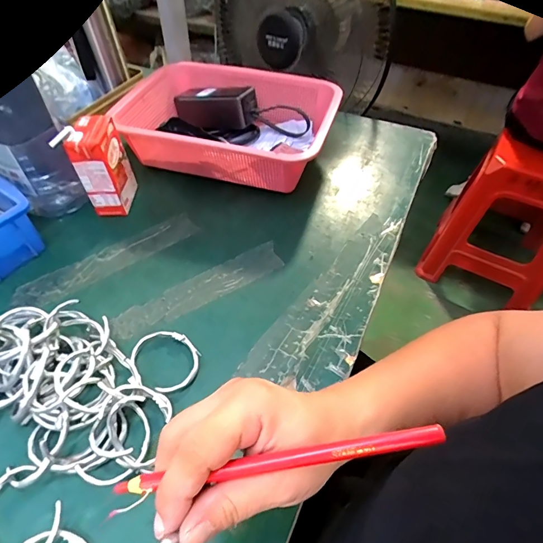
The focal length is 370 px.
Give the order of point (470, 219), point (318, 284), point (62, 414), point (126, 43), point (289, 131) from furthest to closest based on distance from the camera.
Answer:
1. point (126, 43)
2. point (470, 219)
3. point (289, 131)
4. point (318, 284)
5. point (62, 414)

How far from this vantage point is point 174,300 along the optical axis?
1.343 feet

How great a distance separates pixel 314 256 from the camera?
0.450 m

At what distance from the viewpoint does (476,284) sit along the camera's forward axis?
1286 mm

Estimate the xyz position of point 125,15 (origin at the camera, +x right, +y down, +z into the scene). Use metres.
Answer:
(-0.643, -1.125, 1.632)

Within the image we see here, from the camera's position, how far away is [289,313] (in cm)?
40.1

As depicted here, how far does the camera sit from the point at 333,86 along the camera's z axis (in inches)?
21.50

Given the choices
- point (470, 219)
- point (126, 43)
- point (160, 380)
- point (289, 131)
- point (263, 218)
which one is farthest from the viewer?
point (126, 43)

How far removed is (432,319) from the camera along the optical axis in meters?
1.249

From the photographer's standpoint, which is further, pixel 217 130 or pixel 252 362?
pixel 217 130

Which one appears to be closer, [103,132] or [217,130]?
[103,132]

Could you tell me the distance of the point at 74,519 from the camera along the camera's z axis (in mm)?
279

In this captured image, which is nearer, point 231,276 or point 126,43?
point 231,276

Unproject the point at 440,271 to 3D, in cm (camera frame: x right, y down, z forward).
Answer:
(60.5, -0.1, 132.8)

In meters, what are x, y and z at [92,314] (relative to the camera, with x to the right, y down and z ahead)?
(-0.191, 0.046, 0.397)

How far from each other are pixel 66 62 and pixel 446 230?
115.3 cm

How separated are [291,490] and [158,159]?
47.0 cm

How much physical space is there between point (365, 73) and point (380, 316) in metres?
0.775

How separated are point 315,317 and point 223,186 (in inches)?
9.65

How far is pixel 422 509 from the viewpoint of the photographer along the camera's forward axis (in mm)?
194

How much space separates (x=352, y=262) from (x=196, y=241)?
0.637ft

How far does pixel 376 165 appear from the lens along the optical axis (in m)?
0.561

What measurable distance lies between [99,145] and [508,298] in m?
1.293
